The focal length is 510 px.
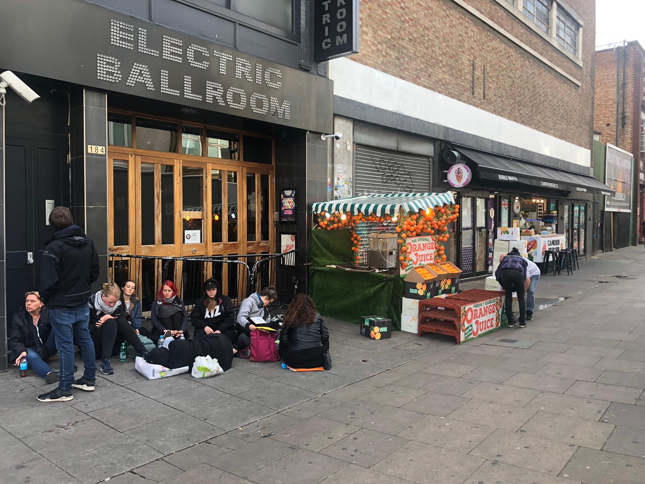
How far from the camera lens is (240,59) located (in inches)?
352

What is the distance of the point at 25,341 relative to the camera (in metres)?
6.25

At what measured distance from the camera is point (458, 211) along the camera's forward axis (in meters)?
15.4

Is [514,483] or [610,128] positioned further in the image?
[610,128]

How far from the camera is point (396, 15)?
12.5 meters

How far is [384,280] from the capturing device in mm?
9094

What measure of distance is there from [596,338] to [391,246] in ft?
12.2

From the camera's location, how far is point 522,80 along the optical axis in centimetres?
1867

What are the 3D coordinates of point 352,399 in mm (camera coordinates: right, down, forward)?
(337, 1736, 5590)

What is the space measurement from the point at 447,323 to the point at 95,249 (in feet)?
18.0

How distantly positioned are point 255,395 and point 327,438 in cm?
139

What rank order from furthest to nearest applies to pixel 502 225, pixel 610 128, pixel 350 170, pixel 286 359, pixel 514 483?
pixel 610 128 > pixel 502 225 > pixel 350 170 > pixel 286 359 > pixel 514 483

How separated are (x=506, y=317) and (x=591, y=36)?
70.5ft

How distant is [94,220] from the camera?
7.17m

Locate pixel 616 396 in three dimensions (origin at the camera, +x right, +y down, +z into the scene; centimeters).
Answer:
(322, 169, 553)

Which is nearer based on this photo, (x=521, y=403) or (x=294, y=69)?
(x=521, y=403)

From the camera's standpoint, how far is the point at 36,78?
6.66 m

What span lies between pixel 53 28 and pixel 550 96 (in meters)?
19.8

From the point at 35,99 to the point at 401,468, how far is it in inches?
247

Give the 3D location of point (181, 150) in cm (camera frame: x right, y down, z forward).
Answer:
(-264, -172, 946)

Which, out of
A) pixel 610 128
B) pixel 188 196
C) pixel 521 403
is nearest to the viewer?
pixel 521 403

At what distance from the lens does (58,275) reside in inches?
207

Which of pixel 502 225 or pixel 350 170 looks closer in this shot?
pixel 350 170
